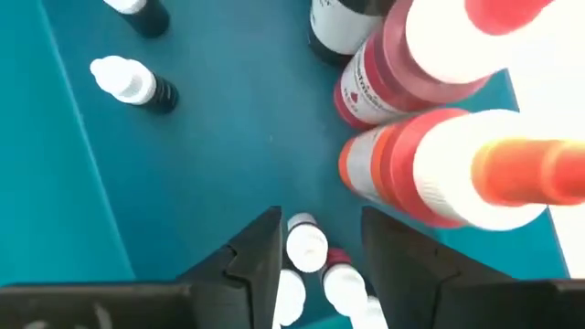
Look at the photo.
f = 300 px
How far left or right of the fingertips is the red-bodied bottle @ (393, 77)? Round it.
Right: 2 centimeters
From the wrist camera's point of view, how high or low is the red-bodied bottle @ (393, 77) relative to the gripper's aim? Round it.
Up: 5 centimeters
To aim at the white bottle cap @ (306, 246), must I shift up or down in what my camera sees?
Down
